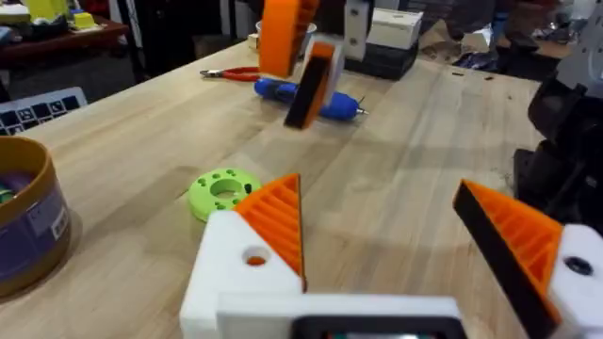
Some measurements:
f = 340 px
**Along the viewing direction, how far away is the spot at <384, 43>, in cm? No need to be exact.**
Roughly 79 centimeters

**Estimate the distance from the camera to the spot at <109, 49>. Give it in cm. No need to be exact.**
Roughly 366 centimeters

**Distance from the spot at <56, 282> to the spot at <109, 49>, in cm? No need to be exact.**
Roughly 405 centimeters

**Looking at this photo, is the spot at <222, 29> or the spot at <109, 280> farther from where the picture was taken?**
The spot at <222, 29>

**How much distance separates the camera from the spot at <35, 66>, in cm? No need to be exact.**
Roughly 323 centimeters

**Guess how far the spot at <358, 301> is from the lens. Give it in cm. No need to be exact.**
Roughly 10 centimeters

